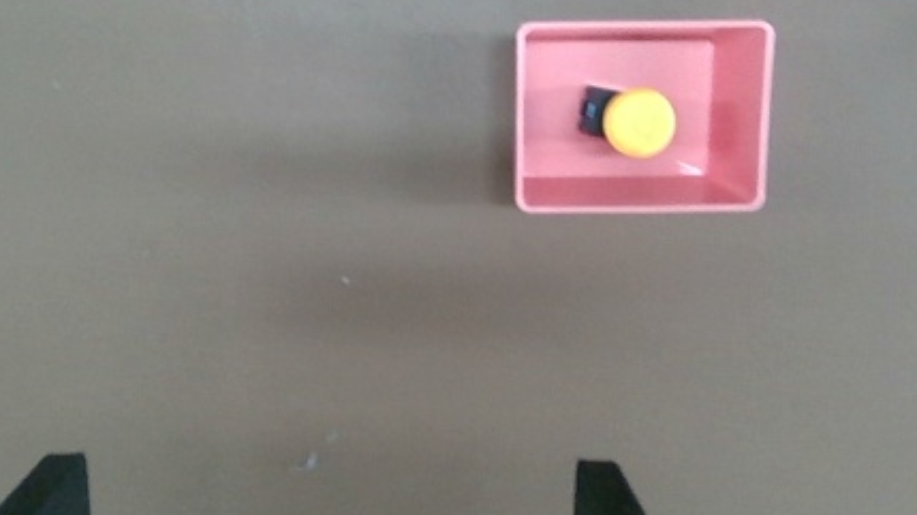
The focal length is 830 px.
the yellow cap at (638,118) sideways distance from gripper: right by 5.8 inches
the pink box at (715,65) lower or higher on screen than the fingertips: higher
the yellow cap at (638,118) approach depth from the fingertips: 11.8 inches
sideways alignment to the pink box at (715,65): right by 8.7 inches
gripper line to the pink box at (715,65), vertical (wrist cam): up by 3.6 inches
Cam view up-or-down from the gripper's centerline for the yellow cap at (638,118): up
